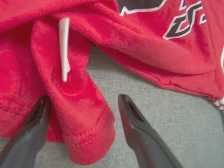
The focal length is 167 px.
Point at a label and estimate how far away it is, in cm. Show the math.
Location: (64, 49)
Endpoints: (64, 18), (64, 82)
Span in the image = 82 - 18 = 64 px
Physical span ≈ 3.5 cm
Depth = focal length × physical span / span in the image = 167 × 3.5 / 64 = 9.1 cm
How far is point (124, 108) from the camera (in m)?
0.093
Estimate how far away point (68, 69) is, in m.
0.096
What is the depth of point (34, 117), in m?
0.085
